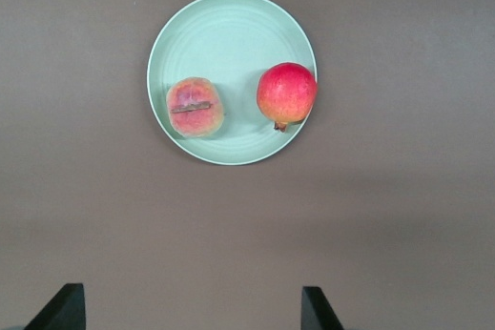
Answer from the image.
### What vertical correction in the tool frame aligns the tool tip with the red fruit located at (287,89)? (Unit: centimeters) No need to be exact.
11 centimetres up

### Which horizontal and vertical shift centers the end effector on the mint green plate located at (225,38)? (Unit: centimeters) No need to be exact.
2 centimetres to the right; 18 centimetres up

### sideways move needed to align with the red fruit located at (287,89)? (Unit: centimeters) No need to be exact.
9 centimetres to the right

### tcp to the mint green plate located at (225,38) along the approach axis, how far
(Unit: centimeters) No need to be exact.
36 centimetres

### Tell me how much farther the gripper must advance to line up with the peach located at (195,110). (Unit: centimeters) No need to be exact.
29 centimetres

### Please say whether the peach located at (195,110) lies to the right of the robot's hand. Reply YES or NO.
NO

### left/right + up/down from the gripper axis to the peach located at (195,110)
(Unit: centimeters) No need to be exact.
2 centimetres to the left; 9 centimetres up

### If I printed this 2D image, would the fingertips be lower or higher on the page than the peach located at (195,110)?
lower

